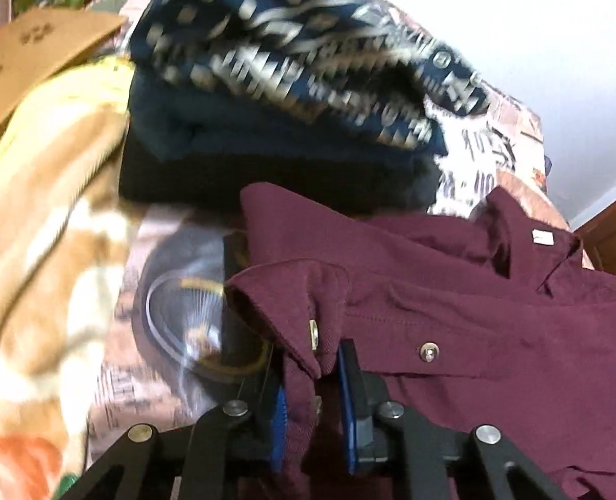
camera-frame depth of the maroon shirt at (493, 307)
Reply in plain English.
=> From where the picture was taken, the maroon shirt at (493, 307) is about 19.4 cm away.
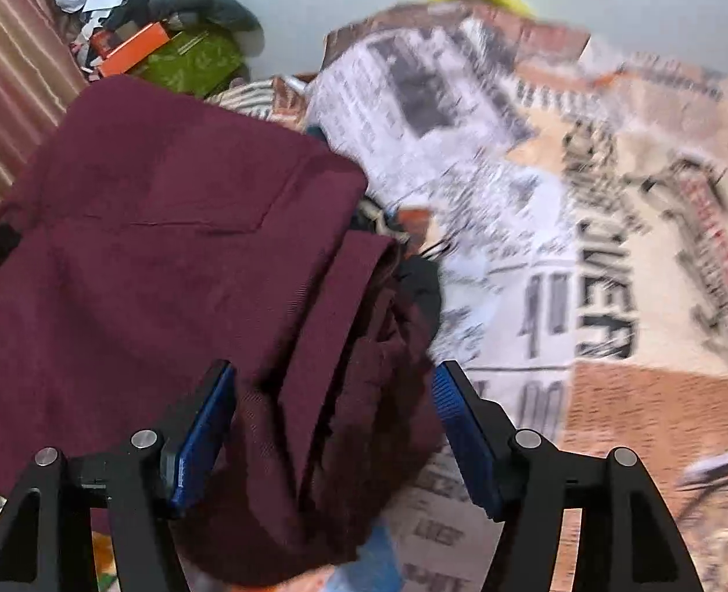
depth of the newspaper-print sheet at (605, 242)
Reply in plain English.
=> From where the picture was taken, the newspaper-print sheet at (605, 242) is about 19.1 cm away.
